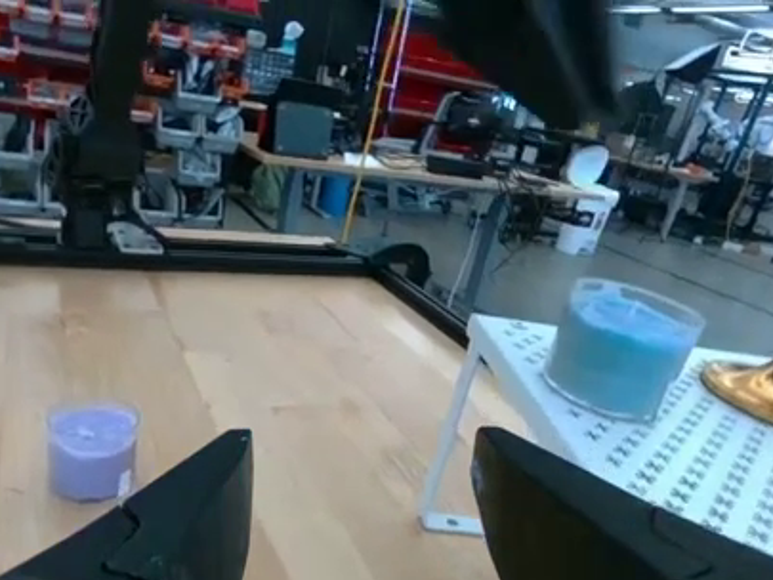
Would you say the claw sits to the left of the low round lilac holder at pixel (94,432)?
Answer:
no
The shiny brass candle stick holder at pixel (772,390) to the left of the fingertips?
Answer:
no
